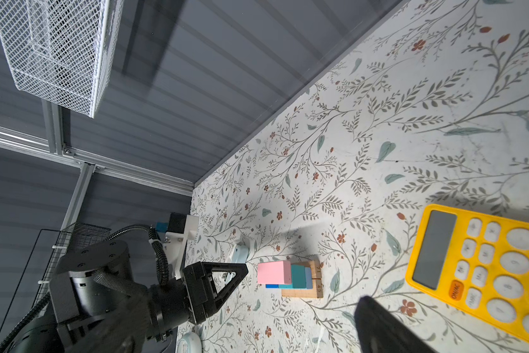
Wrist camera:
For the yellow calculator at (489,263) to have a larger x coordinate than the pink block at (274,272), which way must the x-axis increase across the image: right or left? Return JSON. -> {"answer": "right"}
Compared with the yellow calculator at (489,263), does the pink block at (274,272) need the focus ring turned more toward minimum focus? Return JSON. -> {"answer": "no"}
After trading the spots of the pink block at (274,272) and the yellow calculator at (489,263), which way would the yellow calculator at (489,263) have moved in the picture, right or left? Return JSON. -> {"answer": "left"}
